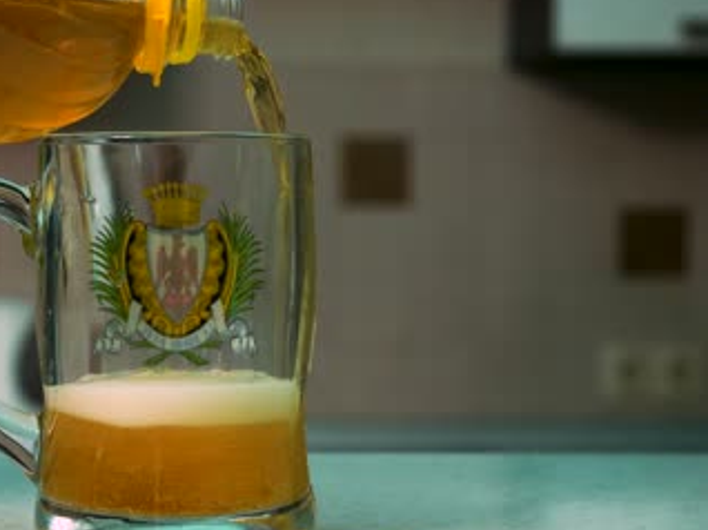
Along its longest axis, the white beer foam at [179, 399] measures 3 inches.
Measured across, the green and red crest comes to 2 inches.
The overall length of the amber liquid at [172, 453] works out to 3 inches.
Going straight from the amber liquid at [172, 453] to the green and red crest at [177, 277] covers 2 inches.
